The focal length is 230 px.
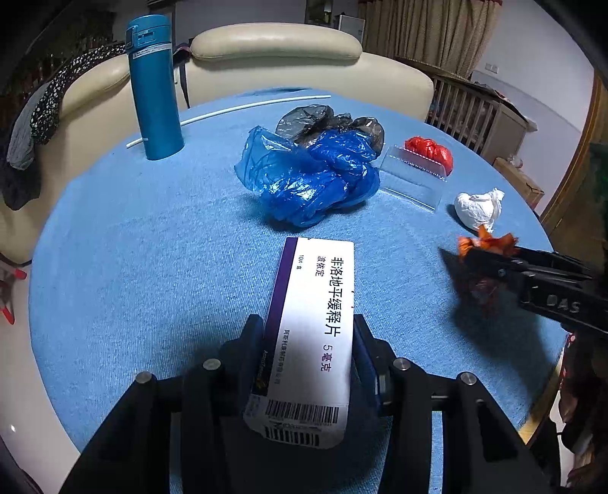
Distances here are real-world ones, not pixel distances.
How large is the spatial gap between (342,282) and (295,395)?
6.5 cm

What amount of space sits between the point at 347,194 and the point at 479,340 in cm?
15.6

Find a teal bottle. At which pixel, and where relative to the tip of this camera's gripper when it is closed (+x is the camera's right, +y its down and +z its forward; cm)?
[153, 87], offset (-19.5, -26.1, 6.4)

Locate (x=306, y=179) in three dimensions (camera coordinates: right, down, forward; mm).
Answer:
(2, -58, 159)

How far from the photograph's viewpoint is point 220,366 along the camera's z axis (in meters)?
0.074

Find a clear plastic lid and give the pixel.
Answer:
[414,178]

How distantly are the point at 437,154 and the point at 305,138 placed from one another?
0.601 feet

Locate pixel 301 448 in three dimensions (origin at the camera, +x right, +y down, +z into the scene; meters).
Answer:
(-0.001, 0.095, 0.090)

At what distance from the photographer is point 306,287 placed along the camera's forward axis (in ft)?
0.417

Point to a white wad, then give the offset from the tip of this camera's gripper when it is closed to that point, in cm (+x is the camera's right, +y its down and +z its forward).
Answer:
(478, 205), offset (18.4, -9.3, 5.9)

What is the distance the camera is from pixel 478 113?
1179mm

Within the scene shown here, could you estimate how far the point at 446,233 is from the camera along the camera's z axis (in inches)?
7.99

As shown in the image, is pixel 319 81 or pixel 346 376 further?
pixel 319 81

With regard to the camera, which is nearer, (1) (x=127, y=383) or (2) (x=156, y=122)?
(1) (x=127, y=383)

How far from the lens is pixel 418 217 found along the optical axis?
0.213 meters

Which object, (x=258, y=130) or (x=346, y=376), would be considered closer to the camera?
(x=346, y=376)

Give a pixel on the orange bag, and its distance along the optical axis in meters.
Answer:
(488, 243), 0.140 meters

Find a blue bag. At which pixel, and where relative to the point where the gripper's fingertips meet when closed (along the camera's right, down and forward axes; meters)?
(312, 182), offset (0.007, -0.090, 0.029)

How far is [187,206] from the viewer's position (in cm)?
20.2

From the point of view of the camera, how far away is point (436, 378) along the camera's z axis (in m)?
0.069

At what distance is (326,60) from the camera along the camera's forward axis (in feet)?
1.721

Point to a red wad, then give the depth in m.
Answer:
(429, 151), 0.261 m

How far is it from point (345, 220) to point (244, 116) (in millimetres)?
356
